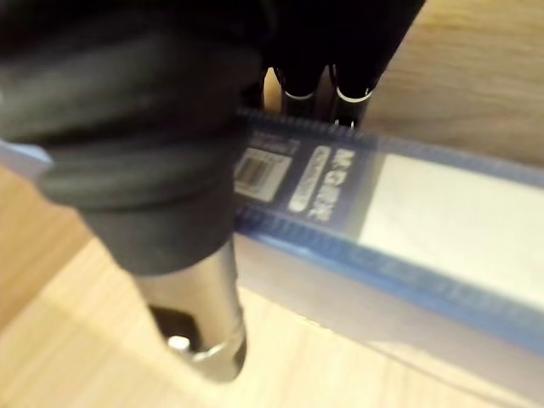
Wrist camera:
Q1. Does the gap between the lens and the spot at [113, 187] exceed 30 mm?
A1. yes

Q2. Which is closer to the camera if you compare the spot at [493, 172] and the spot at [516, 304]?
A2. The nearer one is the spot at [516, 304].

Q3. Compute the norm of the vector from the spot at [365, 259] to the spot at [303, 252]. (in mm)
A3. That's roughly 18 mm.

